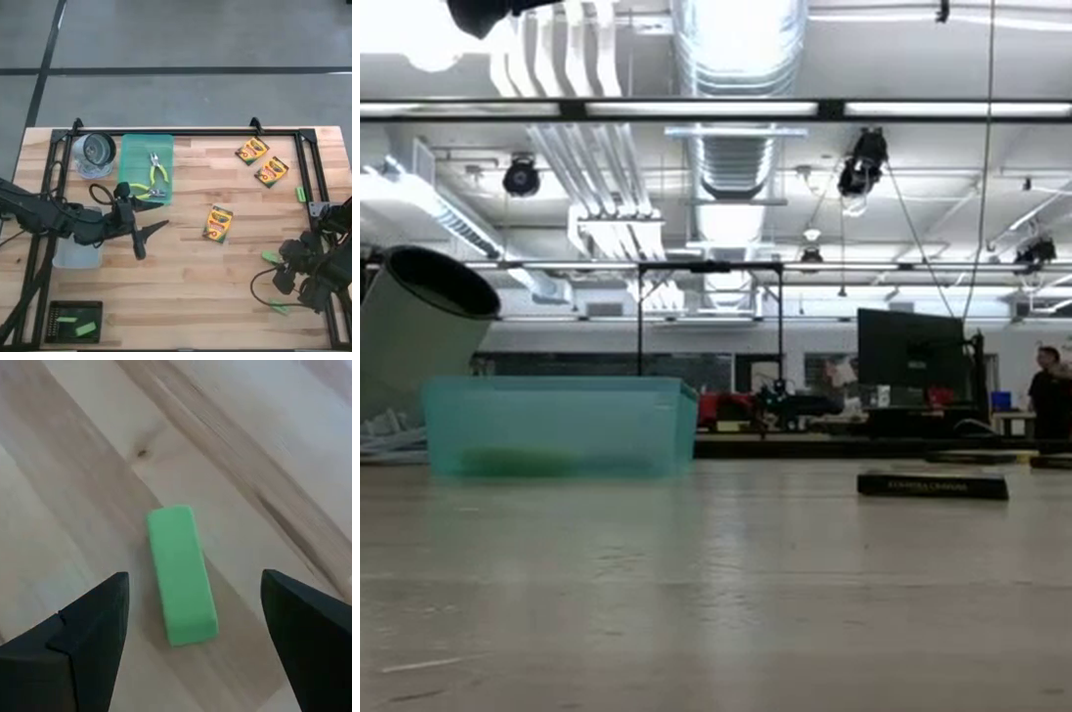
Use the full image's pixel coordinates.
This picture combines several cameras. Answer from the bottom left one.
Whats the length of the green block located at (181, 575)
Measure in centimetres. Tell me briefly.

Maybe 6.0 cm.

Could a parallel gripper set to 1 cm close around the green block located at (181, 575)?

No.

